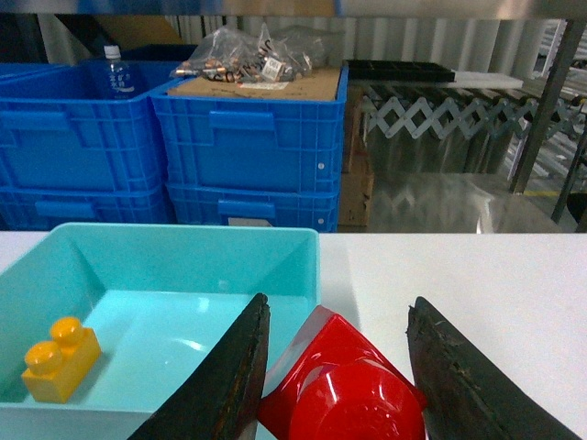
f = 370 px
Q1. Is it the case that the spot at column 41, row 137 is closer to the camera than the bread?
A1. bread not found

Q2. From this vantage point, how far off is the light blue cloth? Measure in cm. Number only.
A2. no light blue cloth in view

